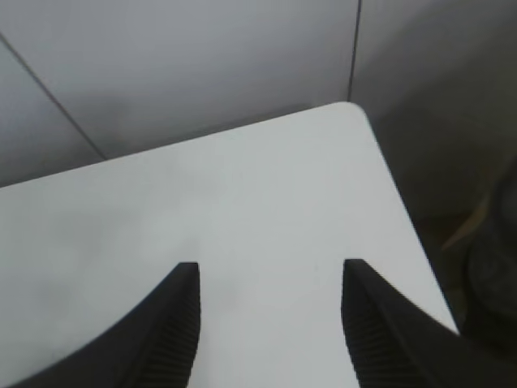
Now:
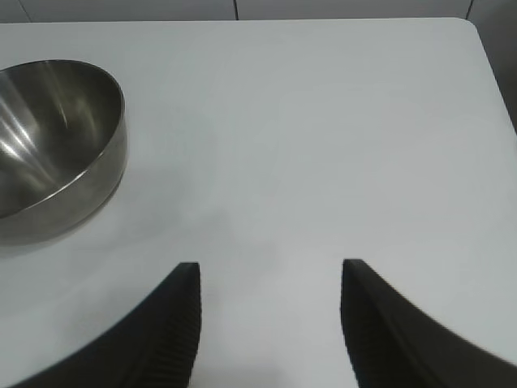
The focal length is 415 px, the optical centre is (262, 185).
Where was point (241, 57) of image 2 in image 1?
[98, 236]
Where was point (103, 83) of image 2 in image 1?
out of view
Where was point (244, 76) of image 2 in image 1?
[107, 273]
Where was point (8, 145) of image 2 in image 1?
out of view
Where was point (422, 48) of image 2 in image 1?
[309, 163]
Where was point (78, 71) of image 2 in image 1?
out of view
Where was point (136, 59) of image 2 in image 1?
out of view
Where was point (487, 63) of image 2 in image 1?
[384, 171]
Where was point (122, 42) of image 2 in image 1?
out of view
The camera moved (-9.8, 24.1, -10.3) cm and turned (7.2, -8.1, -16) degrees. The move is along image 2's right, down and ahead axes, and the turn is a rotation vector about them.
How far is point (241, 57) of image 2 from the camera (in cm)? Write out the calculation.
Match in image 1: (98, 236)
Lens distortion: small
Without the rotation = (98, 236) rotated by (-7.2, 8.1, 16) degrees = (146, 247)
Disparity in y = 247 - 57 = 190 px
Pixels from centre = 247 - 185 = 62 px
Depth = (focal length * move down - pixels from centre * move ahead) / disparity = (415 * 24.1 - 62 * (-10.3)) / 190 = (10001.5 - (-638.6)) / 190 = 10640.1 / 190 = 56.0 cm
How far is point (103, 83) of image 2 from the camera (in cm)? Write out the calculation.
Match in image 1: out of view, so can't triangulate
Depth by eye ≈ 40.4 cm
